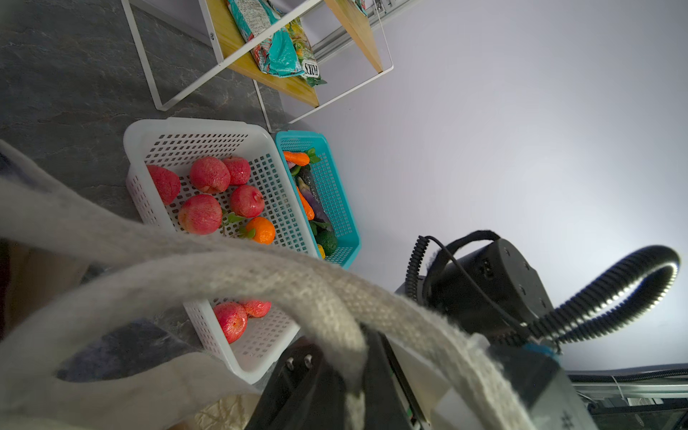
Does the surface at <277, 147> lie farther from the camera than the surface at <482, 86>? No
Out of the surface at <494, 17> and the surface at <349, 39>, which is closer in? The surface at <494, 17> is closer.
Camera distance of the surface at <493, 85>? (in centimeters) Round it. It's roughly 61 centimeters from the lens.
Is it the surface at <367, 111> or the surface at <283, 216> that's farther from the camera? The farther one is the surface at <367, 111>.
